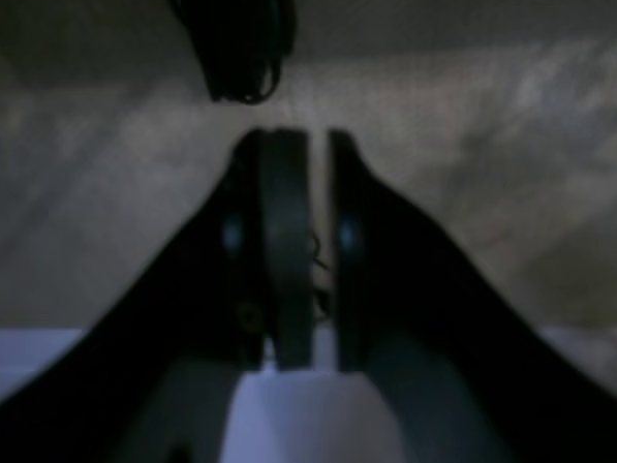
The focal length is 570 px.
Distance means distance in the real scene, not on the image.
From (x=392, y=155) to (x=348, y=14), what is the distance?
8.84 inches

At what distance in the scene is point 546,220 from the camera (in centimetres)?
88.8

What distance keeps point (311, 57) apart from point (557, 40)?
0.291 meters

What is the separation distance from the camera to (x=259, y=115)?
76.1cm

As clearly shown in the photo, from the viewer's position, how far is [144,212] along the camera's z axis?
897mm

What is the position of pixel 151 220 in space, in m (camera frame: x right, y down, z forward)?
(-0.251, -0.017, 0.908)

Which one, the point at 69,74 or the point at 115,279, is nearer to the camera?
the point at 69,74

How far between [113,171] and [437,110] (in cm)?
46.8

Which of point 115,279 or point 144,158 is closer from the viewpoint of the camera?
point 144,158

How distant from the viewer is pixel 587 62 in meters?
0.670

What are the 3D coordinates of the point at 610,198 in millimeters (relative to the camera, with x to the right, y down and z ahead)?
(451, -49, 839)

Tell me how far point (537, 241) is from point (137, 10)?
69.4 centimetres

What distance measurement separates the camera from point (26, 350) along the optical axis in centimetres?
120.4

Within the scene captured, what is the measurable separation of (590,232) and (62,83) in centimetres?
80.6

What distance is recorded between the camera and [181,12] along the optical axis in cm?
62.0

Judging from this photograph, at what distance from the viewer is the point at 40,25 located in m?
0.650

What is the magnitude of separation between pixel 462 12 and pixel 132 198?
543mm

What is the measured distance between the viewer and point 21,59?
0.687m

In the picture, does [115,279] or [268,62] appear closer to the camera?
[268,62]

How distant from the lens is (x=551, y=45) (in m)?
0.658

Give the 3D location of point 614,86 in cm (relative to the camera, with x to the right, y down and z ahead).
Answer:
(38.0, -18.0, 69.2)
